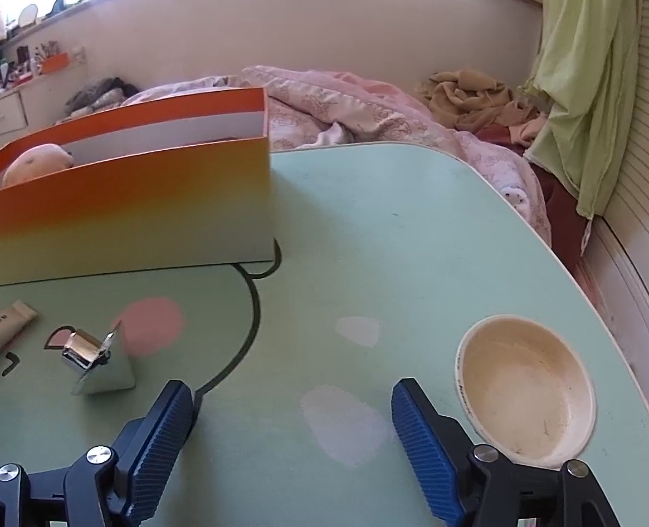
Prompt: Nearer to camera: pixel column 216, row 492, or pixel column 446, row 230?
Response: Pixel column 216, row 492 is the nearer one.

Prompt: Which lies at the greater depth: pixel column 160, row 281 or pixel column 231, row 172?
Response: My answer is pixel column 160, row 281.

Prompt: What is the direct line distance between pixel column 446, row 230 and pixel column 231, row 172?
Response: About 14.2 cm.

Prompt: Roughly how far is pixel column 189, row 66 from pixel column 521, row 284 in the actual scene?
Response: About 143.6 cm.

Prompt: Which would the camera see as farther away: pixel column 452, row 230 or pixel column 521, row 284?
Response: Looks like pixel column 452, row 230.

Prompt: Has pixel column 189, row 66 got more than 200 cm of space between it and the camera? Return a boolean.
Response: false

Prompt: Compute the norm of the vector from pixel column 452, row 230 to pixel column 160, row 281.
Response: Looks like 18.1 cm.

